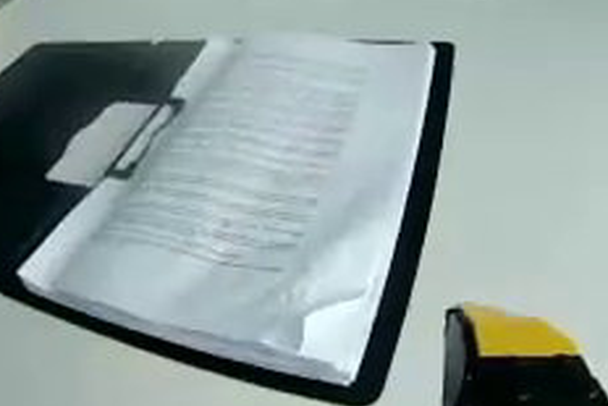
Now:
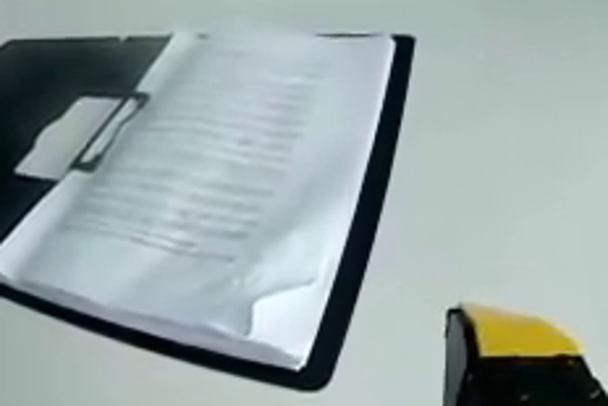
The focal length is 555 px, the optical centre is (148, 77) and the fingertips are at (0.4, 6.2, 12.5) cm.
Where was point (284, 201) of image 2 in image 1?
[330, 210]
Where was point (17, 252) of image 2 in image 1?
[50, 262]
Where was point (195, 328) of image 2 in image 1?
[241, 343]
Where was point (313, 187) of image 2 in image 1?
[359, 196]
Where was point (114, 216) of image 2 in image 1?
[151, 224]
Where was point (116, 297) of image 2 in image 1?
[157, 310]
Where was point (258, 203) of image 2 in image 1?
[303, 212]
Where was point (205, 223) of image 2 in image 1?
[249, 234]
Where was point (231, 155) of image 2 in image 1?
[274, 163]
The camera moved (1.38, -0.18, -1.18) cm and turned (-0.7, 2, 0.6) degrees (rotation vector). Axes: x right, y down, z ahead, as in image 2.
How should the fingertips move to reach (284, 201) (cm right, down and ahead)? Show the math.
In image 1: (330, 210)
Lens distortion: too large to triangulate
Depth ≈ 32.1 cm
Right of the camera ≈ 8.1 cm
Down from the camera ≈ 7.4 cm
Offset = (right, down, depth) − fingertips = (8.1, 7.4, 32.1) − (0.4, 6.2, 12.5) = (7.7, 1.2, 19.6) cm
Between the fingers? no
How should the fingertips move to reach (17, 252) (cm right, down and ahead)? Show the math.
In image 1: (50, 262)
Lens distortion: too large to triangulate
Depth ≈ 35.2 cm
Right of the camera ≈ -8.8 cm
Down from the camera ≈ 11.7 cm
Offset = (right, down, depth) − fingertips = (-8.8, 11.7, 35.2) − (0.4, 6.2, 12.5) = (-9.2, 5.5, 22.7) cm
Between the fingers? no
